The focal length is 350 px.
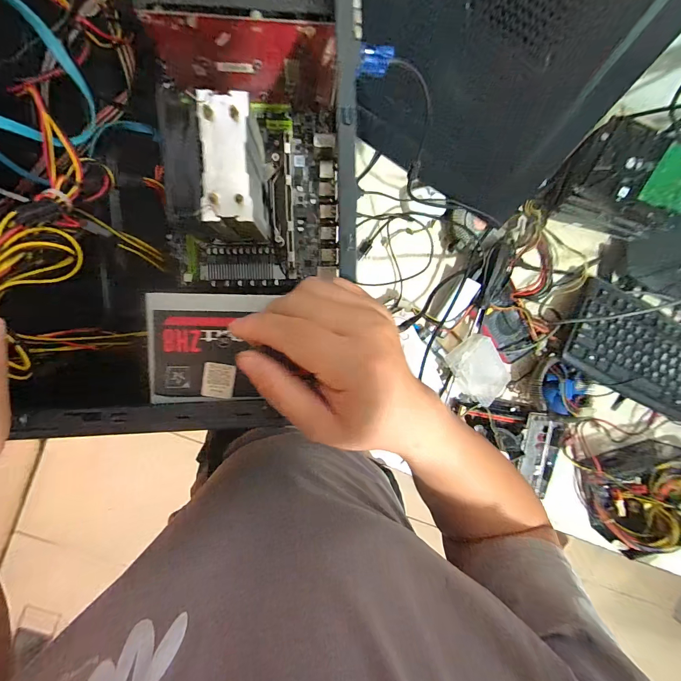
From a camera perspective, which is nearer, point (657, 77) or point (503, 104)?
point (503, 104)

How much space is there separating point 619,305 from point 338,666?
63.5cm

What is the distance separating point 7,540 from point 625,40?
2.045 meters

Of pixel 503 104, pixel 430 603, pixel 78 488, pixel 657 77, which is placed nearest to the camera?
pixel 430 603

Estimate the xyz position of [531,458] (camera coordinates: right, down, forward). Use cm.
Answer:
(32.4, 20.0, 59.1)

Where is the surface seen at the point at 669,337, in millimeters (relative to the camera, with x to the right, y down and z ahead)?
(531, -5, 561)

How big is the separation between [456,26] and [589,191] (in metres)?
0.266

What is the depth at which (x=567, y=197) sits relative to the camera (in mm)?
500

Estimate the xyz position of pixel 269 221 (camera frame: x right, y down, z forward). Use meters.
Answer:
(-0.075, -0.125, 0.368)

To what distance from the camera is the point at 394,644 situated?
0.659ft

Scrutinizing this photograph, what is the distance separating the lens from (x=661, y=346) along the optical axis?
55.9 cm

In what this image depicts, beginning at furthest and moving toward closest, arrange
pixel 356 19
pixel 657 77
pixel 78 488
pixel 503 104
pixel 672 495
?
pixel 78 488 → pixel 672 495 → pixel 657 77 → pixel 503 104 → pixel 356 19

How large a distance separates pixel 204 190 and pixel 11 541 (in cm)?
174.1

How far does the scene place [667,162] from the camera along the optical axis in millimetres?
425

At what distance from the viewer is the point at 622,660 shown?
0.204 metres

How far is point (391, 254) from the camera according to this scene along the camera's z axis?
0.571 m

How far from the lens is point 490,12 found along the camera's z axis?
1.206ft

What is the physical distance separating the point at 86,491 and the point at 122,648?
1519 mm

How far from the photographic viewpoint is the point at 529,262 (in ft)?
1.971

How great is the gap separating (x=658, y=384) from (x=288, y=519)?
2.069ft

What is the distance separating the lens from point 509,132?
1.426ft

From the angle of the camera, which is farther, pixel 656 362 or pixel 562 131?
pixel 656 362
